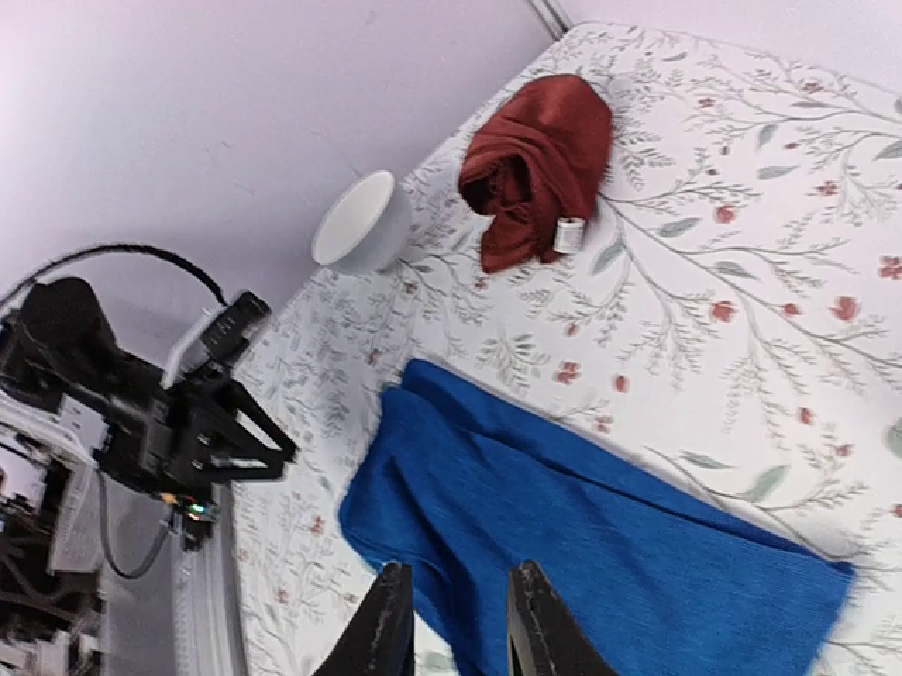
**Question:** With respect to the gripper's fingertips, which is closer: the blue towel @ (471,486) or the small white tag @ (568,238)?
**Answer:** The blue towel.

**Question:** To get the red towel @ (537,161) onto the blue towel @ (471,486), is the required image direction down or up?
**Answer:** Down.

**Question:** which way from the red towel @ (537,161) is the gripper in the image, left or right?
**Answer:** Left.

